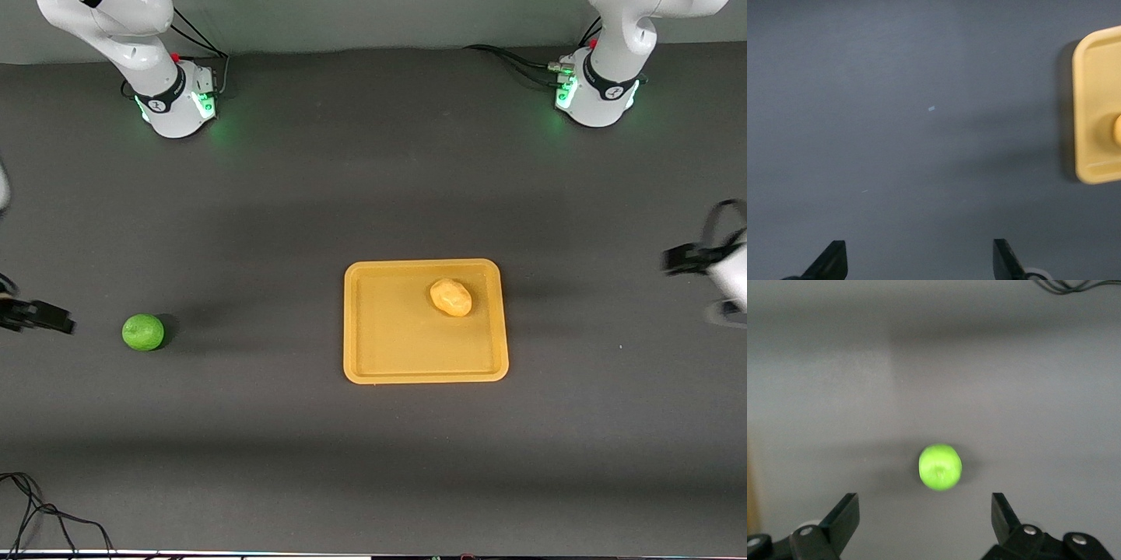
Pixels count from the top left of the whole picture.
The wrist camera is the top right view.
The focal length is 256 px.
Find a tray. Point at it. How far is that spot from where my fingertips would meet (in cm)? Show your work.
Where the fingertips would meet: at (920, 256), depth ≈ 16.4 cm
Tray: at (1106, 73), depth ≈ 43.5 cm
Forward = object depth − fingertip depth = 43.5 − 16.4 = 27.1 cm
Right of the fingertips ≈ 30.2 cm
Down from the fingertips ≈ -21.3 cm
Distance = √(forward² + right² + down²) = √(27.1² + 30.2² + (-21.3)²) = 45.8 cm
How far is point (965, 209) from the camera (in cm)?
53.0
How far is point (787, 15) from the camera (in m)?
0.420
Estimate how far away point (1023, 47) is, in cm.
42.7
